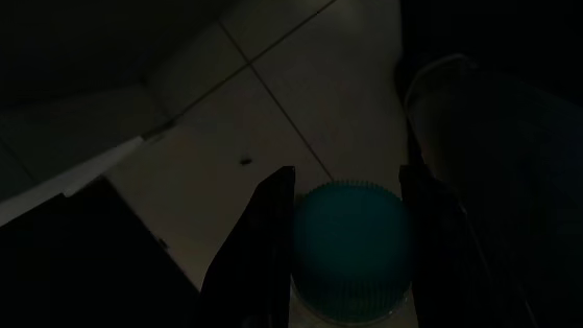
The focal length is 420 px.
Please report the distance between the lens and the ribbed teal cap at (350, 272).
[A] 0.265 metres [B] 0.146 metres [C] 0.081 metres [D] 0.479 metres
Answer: [C] 0.081 metres
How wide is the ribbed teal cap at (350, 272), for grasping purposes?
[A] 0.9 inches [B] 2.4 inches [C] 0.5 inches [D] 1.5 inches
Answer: [A] 0.9 inches
